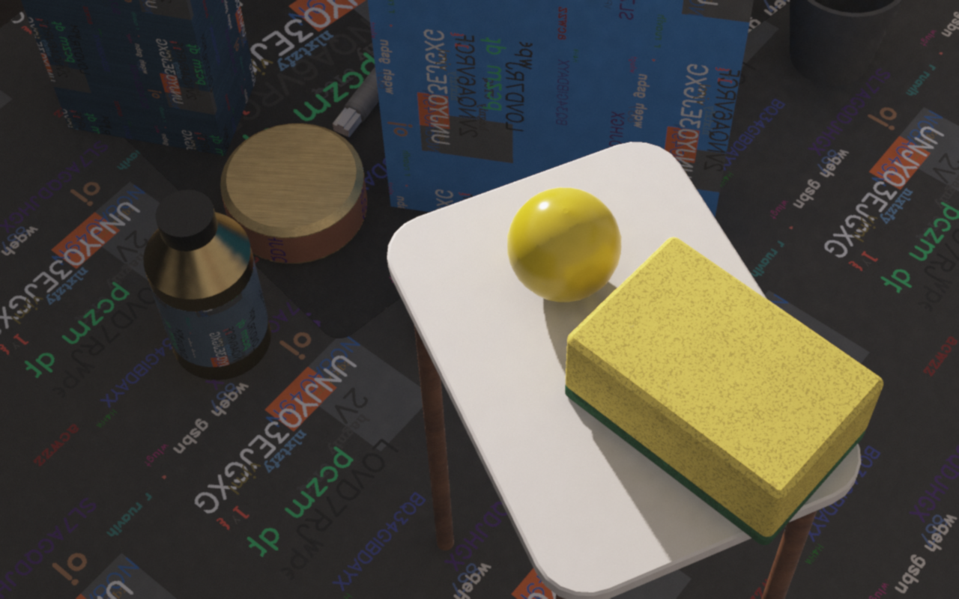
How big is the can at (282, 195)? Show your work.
Physical span ≈ 8.3 cm
Edges: (224, 205), (364, 181)
Apparent span = sqrt((364 - 224)^2 + (205 - 181)^2) = 142 px
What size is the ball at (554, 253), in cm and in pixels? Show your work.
Physical span ≈ 4.2 cm
Edges: (523, 285), (604, 204)
Apparent span = sqrt((604 - 523)^2 + (285 - 204)^2) = 115 px
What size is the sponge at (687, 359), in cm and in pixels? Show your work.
Physical span ≈ 9.8 cm
Edges: (607, 298), (832, 470)
Apparent span = sqrt((832 - 607)^2 + (470 - 298)^2) = 283 px
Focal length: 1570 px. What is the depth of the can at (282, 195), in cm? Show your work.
Depth = focal length * physical span / apparent span = 1570 * 8.3 / 142 = 91.8 cm
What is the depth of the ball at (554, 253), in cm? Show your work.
Depth = focal length * physical span / apparent span = 1570 * 4.2 / 115 = 57.3 cm
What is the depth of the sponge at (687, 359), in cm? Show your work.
Depth = focal length * physical span / apparent span = 1570 * 9.8 / 283 = 54.4 cm
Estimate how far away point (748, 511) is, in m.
0.531
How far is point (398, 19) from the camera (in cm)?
81.7
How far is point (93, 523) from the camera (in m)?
0.849
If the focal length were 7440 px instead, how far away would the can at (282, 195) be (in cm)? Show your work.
Depth = focal length * physical span / apparent span = 7440 * 8.3 / 142 = 434.9 cm
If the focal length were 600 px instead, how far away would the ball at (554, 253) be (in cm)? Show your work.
Depth = focal length * physical span / apparent span = 600 * 4.2 / 115 = 21.9 cm
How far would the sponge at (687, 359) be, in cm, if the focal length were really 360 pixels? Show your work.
Depth = focal length * physical span / apparent span = 360 * 9.8 / 283 = 12.5 cm
